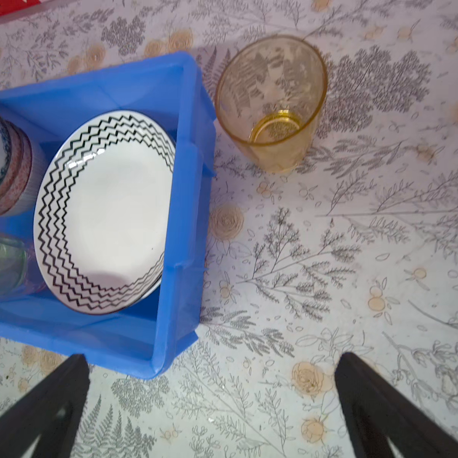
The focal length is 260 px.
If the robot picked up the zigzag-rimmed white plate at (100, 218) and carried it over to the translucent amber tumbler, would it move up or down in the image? up
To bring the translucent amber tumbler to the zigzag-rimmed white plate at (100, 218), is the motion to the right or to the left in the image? left
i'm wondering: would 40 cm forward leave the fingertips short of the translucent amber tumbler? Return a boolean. false
